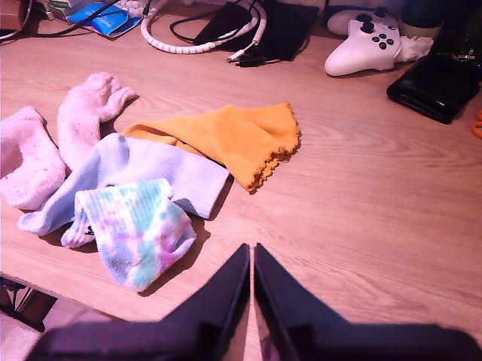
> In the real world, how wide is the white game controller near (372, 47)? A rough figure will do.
9 cm
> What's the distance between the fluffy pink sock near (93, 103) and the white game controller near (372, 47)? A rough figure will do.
40 cm
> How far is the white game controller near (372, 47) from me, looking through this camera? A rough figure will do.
49 cm
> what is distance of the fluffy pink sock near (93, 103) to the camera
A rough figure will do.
48 cm
